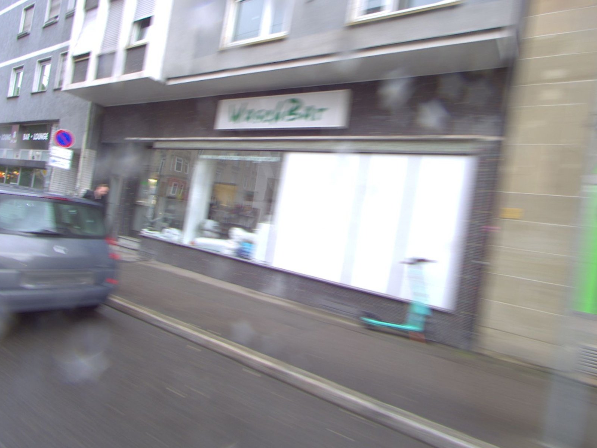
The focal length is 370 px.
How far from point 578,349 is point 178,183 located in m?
11.3

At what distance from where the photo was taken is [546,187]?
508 centimetres

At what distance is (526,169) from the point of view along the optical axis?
17.2ft

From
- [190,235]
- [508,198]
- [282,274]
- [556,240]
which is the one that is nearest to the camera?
[556,240]

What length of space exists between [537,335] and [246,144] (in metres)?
6.48

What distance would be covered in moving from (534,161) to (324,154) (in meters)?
3.50

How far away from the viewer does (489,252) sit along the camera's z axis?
5.36m

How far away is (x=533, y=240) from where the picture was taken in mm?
5082

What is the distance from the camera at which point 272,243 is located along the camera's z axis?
7620 mm

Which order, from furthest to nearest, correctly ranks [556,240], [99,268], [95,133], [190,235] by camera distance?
[95,133]
[190,235]
[556,240]
[99,268]

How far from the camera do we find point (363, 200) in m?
6.61

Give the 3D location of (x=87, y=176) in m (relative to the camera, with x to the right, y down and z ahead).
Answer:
(-7.11, -1.55, 12.55)

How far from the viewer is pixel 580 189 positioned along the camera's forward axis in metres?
4.87

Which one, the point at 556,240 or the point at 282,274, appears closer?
the point at 556,240

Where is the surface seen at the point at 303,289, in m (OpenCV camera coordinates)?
(0.08, 1.22, 7.13)

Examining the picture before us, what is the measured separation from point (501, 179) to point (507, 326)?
205 cm

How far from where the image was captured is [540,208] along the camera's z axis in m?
5.10

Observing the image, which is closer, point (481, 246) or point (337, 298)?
point (481, 246)

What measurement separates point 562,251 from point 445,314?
5.77 feet

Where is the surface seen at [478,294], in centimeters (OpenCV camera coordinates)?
(272, 102, 550)

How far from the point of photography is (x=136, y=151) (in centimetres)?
1148

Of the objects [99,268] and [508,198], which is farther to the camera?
[508,198]

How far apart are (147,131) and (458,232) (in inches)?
364
